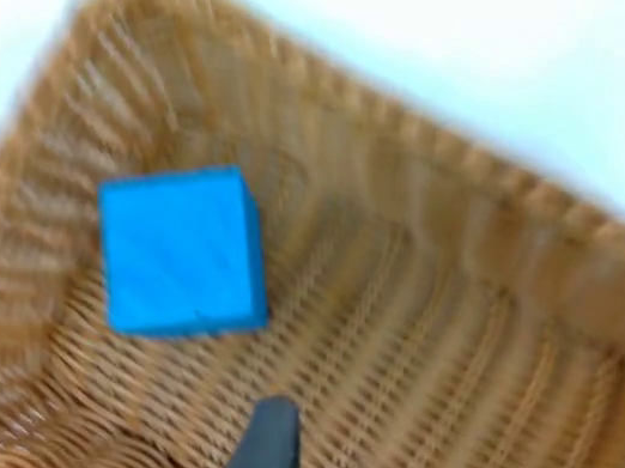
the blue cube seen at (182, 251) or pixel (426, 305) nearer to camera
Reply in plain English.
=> Looks like the blue cube seen at (182, 251).
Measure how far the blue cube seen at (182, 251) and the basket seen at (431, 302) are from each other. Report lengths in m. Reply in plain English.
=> About 0.109 metres, straight-line.
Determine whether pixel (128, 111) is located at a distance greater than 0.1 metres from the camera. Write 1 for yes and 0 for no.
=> 1
